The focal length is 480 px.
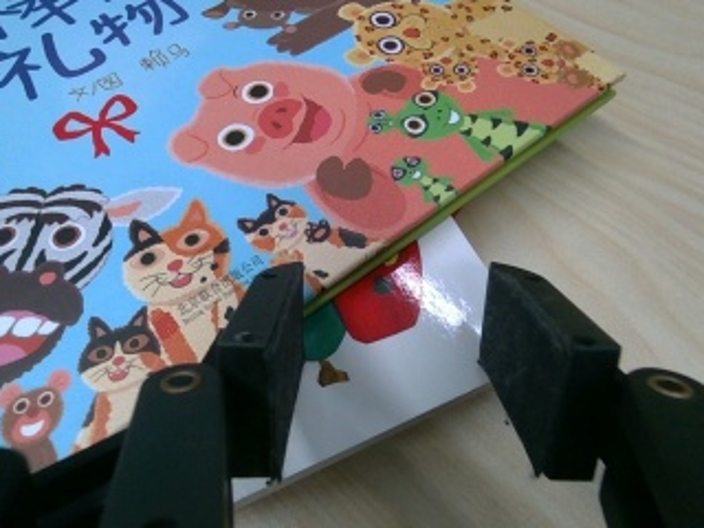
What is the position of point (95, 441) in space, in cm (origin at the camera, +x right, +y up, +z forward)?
(-4.9, -3.4, 9.1)

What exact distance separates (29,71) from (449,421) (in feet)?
0.585

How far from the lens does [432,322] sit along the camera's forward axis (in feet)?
0.359

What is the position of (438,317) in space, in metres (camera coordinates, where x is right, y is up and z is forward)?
(0.020, -0.012, 0.110)

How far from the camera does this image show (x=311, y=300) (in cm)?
10.6

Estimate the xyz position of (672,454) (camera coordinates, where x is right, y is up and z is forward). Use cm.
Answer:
(3.4, -2.0, 5.1)

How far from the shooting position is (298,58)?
16.1cm

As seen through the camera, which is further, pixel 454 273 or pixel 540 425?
pixel 454 273

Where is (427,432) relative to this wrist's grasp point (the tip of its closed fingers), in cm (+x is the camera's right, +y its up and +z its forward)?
(1.2, -3.7, 1.0)

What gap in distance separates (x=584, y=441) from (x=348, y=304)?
5.9 cm

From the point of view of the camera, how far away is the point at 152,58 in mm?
163

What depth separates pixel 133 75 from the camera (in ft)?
0.523

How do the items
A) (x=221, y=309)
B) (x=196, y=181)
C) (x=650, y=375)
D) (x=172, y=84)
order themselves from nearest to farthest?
1. (x=650, y=375)
2. (x=221, y=309)
3. (x=196, y=181)
4. (x=172, y=84)

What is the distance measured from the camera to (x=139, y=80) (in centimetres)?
15.8

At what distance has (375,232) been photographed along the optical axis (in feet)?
0.378

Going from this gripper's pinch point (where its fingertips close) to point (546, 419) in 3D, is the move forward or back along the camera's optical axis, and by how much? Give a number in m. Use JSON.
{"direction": "back", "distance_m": 0.042}

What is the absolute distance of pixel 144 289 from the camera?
107 mm

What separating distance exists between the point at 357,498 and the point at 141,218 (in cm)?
8.8

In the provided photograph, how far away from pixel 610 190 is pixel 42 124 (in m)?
0.182

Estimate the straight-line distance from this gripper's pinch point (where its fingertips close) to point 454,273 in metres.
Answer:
0.018

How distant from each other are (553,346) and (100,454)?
0.063m

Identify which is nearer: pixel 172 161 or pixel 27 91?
pixel 172 161

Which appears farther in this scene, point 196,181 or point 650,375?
point 196,181

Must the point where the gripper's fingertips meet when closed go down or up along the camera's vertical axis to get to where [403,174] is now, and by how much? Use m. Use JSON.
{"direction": "up", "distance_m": 0.030}

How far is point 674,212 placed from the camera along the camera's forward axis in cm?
15.1

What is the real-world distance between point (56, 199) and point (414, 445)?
0.115 metres

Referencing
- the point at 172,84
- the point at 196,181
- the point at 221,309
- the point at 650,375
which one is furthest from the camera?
the point at 172,84
